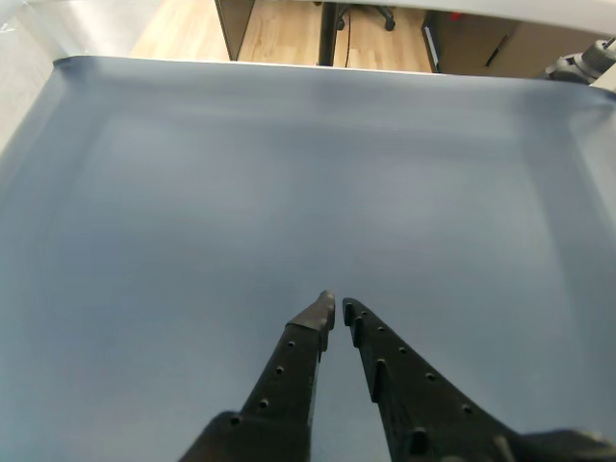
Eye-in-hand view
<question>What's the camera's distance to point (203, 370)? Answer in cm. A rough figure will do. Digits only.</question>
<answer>20</answer>
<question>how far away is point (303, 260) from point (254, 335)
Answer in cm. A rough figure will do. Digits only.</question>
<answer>8</answer>
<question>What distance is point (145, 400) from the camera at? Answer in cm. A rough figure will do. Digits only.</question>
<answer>19</answer>
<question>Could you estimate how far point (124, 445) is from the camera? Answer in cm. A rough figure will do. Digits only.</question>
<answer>18</answer>
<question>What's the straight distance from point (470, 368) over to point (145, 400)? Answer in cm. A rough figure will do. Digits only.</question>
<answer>28</answer>
